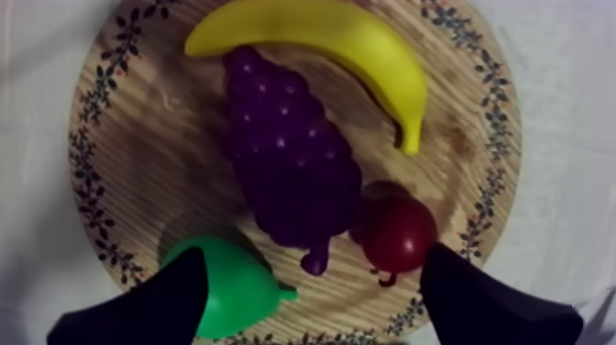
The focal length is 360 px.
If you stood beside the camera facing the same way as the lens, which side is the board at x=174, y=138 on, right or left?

Left

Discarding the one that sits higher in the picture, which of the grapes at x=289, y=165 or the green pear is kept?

The green pear

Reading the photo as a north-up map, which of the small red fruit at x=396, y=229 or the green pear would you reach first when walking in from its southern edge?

The green pear

